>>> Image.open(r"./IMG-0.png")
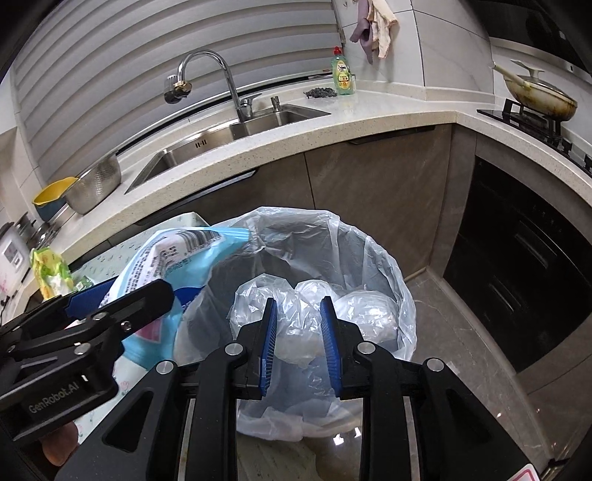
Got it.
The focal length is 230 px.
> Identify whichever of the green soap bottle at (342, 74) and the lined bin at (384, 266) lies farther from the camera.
The green soap bottle, it's more distant.
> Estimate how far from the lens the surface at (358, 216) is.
That's 625 mm.
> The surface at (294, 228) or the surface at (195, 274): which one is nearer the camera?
The surface at (195, 274) is nearer the lens.
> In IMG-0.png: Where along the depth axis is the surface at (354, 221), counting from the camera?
I'd estimate 630 mm.
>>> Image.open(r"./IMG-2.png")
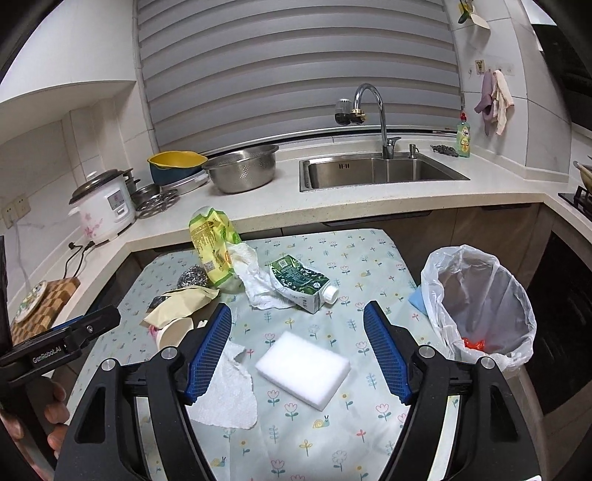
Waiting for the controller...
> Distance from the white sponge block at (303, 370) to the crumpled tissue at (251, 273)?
That's roughly 201 mm.
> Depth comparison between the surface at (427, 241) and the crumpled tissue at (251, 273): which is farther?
The surface at (427, 241) is further.
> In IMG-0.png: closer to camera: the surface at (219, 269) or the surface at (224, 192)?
It looks like the surface at (219, 269) is nearer.
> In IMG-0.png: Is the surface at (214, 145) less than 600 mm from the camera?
no
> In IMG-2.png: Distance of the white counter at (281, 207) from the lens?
About 565 mm from the camera.
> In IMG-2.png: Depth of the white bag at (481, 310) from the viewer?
It's roughly 385 mm from the lens.
